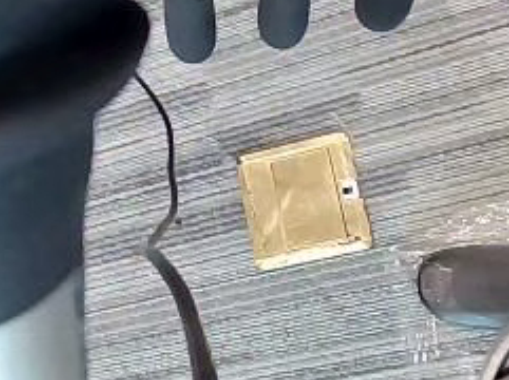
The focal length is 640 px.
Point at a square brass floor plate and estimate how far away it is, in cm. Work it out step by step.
Location: (300, 186)
Edges: (292, 144), (315, 258)
Apparent span = √((315 - 292)² + (258 - 144)²) = 116 px
Real span ≈ 10.5 cm
Distance = focal length × real span / apparent span = 640 × 10.5 / 116 = 57.9 cm
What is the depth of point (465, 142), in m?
0.575
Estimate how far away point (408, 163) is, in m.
0.586
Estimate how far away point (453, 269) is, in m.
0.536
